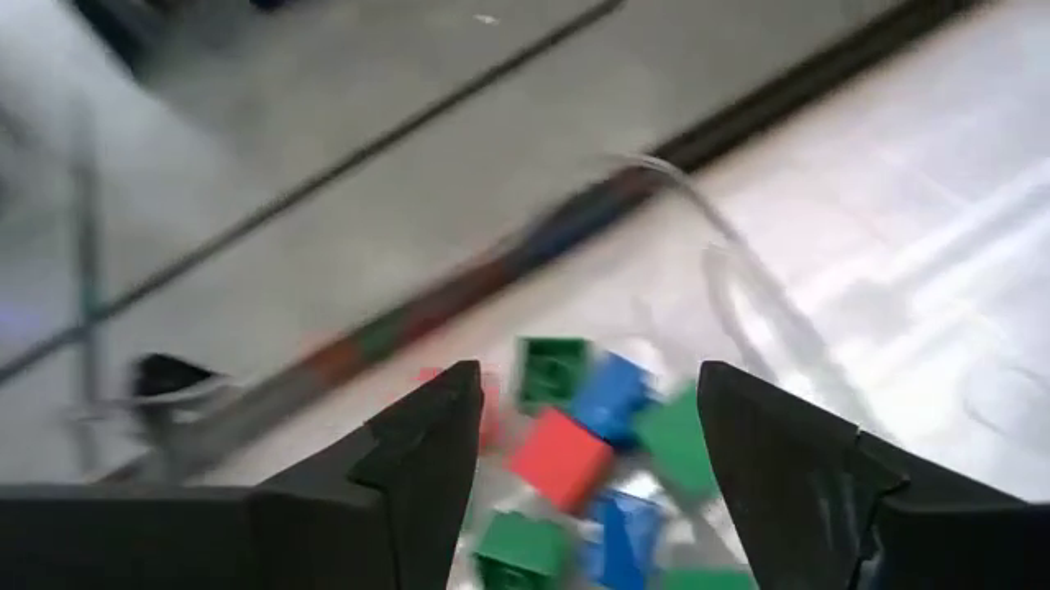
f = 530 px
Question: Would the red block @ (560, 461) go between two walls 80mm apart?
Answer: Yes.

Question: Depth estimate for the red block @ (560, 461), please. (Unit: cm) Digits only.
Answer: 20

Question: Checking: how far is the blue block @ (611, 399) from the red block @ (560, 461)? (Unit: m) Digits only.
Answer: 0.03

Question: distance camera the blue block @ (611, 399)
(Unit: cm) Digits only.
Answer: 21

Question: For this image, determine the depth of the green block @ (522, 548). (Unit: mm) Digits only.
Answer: 196

